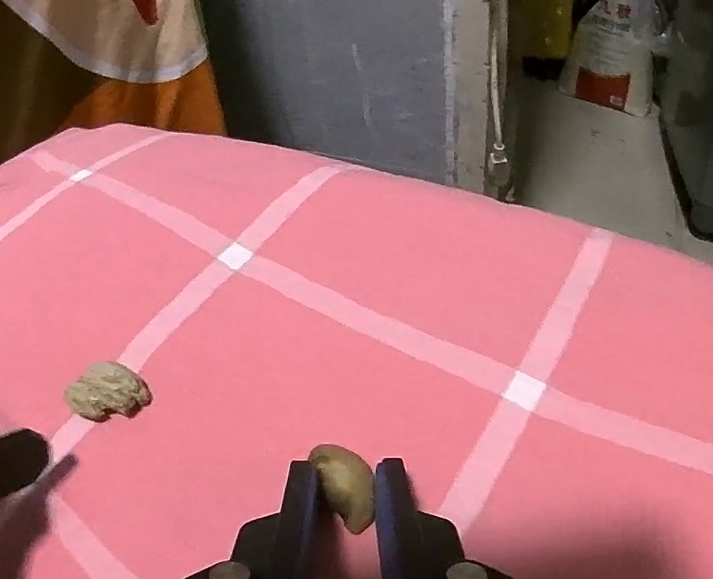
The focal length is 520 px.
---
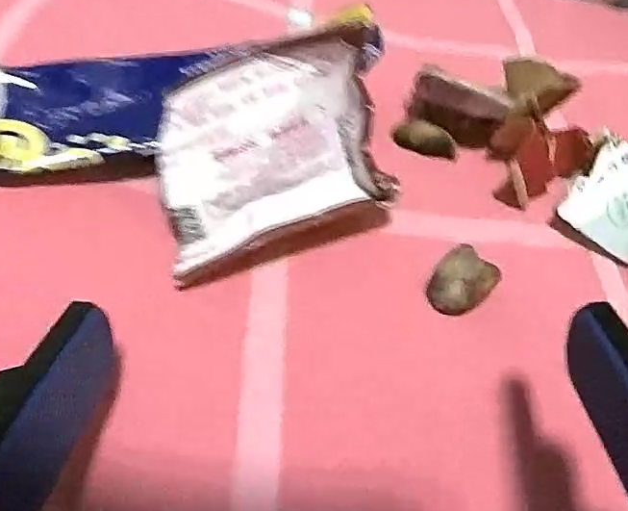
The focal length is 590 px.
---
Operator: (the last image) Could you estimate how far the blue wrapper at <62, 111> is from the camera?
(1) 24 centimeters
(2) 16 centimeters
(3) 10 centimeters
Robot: 2
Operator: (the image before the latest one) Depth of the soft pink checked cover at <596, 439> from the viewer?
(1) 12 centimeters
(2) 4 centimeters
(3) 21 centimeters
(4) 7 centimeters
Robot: 1
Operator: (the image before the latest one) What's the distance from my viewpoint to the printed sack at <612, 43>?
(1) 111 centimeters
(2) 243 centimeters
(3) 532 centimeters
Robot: 1
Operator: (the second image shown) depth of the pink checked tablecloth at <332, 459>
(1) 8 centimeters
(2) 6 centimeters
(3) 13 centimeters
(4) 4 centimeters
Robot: 3
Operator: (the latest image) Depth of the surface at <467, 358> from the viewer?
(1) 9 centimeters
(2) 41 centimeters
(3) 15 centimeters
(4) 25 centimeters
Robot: 3
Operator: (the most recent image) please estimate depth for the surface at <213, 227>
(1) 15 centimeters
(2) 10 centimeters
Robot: 1
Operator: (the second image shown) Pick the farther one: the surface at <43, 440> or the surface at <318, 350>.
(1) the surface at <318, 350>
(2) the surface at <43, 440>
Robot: 1
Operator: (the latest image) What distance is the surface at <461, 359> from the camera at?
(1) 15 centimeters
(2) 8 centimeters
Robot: 1
